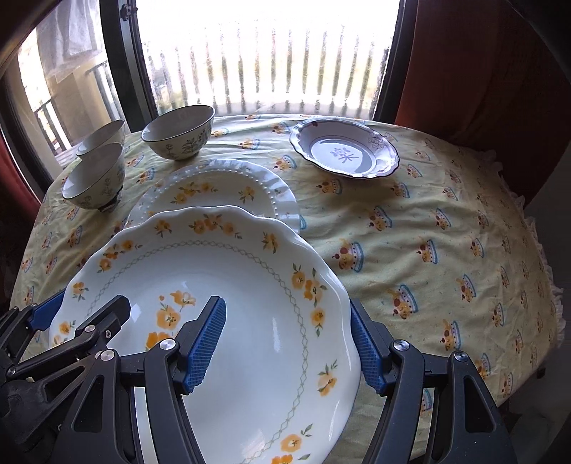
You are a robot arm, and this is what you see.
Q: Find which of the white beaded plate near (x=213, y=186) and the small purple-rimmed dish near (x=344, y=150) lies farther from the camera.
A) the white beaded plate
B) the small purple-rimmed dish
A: B
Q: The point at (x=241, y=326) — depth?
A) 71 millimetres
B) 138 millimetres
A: B
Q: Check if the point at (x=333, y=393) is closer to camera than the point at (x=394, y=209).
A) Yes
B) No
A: A
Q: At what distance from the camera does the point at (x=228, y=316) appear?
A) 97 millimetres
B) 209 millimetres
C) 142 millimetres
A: C
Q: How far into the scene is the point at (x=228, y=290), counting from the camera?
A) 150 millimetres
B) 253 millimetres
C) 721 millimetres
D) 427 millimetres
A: A
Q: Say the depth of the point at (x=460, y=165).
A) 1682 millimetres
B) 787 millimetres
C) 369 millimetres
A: C
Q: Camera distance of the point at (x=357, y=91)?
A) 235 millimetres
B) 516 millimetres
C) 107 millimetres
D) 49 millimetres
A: B
